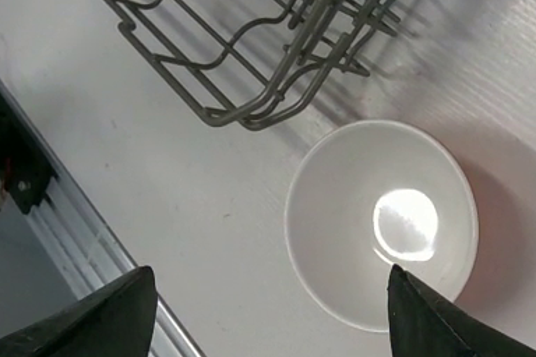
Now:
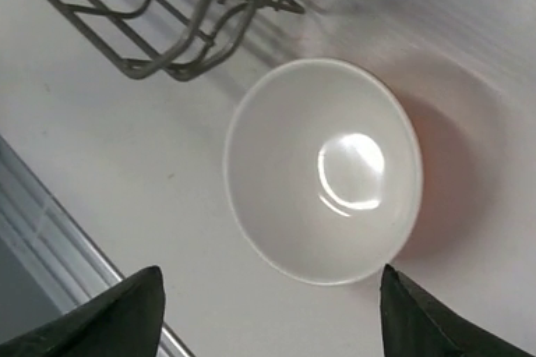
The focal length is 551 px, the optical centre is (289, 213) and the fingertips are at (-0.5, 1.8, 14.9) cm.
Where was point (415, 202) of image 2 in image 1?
[469, 258]
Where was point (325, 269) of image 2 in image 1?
[376, 316]
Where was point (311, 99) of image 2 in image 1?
[374, 156]
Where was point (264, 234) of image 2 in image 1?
[319, 278]
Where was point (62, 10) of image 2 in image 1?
[149, 59]
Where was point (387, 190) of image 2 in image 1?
[439, 245]
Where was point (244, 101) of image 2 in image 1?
[310, 153]
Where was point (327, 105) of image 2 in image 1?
[387, 162]
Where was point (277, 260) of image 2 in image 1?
[327, 303]
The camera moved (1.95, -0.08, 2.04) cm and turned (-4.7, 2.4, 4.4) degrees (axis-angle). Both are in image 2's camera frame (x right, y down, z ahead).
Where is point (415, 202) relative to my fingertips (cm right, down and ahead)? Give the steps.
Same point in image 1: (469, 258)
Lens distortion: small
Without the rotation = (469, 258) rotated by (4.7, -2.4, -4.4) degrees = (445, 200)
Disparity in x = 445 − 415 = 30 px
Pixels from centre = 445 − 289 = 156 px
Depth = (focal length × move right − pixels from centre × move ahead) / disparity = (551 × 1.95 − 156 × 2.04) / 30 = (1074.45 − 318.24) / 30 = 756.21 / 30 = 25.2 cm
Right of the camera = (x − centre x) × depth / focal length = (415 − 289) × 25.2 / 551 = 5.8 cm
Down from the camera = (y − centre y) × depth / focal length = (202 − 213) × 25.2 / 551 = -0.5 cm
Offset = (right, down, depth) − fingertips = (5.8, -0.5, 25.2) − (-0.5, 1.8, 14.9) = (6.3, -2.3, 10.3) cm
Would closing now pinch that exact spot? no
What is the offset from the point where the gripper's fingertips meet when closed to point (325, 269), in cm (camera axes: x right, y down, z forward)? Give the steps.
Same point in image 1: (376, 316)
Lens distortion: small
Without the rotation = (376, 316) rotated by (4.7, -2.4, -4.4) degrees = (357, 263)
Disparity in x = 357 − 325 = 32 px
Pixels from centre = 357 − 289 = 68 px
Depth = (focal length × move right − pixels from centre × move ahead) / disparity = (551 × 1.95 − 68 × 2.04) / 32 = (1074.45 − 138.72) / 32 = 935.73 / 32 = 29.2 cm
Right of the camera = (x − centre x) × depth / focal length = (325 − 289) × 29.2 / 551 = 1.9 cm
Down from the camera = (y − centre y) × depth / focal length = (269 − 213) × 29.2 / 551 = 3.0 cm
Offset = (right, down, depth) − fingertips = (1.9, 3.0, 29.2) − (-0.5, 1.8, 14.9) = (2.4, 1.2, 14.3) cm
Would closing now pinch that exact spot? no
